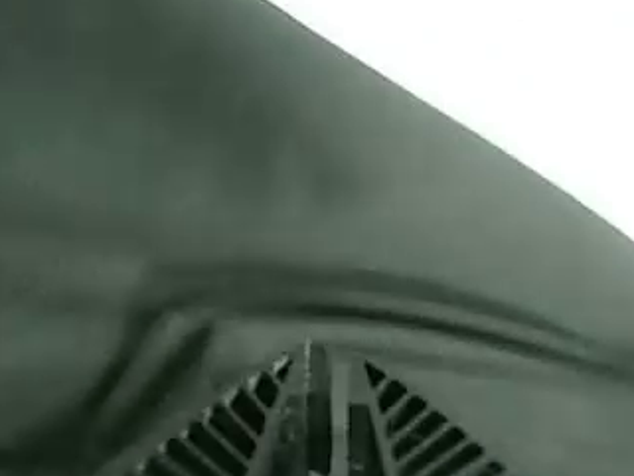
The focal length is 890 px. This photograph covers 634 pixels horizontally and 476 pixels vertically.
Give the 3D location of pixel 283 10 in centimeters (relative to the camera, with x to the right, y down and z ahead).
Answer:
(-0.6, -4.4, 17.3)

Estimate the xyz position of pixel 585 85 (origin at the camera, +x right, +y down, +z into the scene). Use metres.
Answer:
(0.053, -0.030, 0.174)

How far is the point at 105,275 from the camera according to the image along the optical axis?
6.31 inches

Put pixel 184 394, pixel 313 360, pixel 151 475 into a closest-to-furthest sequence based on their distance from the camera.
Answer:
pixel 151 475, pixel 313 360, pixel 184 394

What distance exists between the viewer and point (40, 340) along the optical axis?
0.159 m

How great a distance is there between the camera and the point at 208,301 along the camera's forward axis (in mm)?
161

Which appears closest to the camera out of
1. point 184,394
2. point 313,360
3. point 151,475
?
point 151,475

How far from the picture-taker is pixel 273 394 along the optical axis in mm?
122

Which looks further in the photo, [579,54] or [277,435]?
[579,54]

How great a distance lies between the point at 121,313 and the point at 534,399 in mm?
77

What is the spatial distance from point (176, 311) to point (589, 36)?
9.6cm

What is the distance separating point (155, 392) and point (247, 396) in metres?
0.045

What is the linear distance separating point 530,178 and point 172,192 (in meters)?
0.069

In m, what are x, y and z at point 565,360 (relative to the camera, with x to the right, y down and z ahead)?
(0.047, 0.023, 0.164)

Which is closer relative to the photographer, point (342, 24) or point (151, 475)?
point (151, 475)

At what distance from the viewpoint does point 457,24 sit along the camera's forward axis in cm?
17.4

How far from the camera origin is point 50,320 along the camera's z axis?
0.524 feet

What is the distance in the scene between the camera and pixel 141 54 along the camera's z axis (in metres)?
0.166

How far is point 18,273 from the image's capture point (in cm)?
16.0

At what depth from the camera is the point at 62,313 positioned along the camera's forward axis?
160mm

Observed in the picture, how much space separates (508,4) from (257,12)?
1.93 inches

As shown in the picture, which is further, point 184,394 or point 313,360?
point 184,394
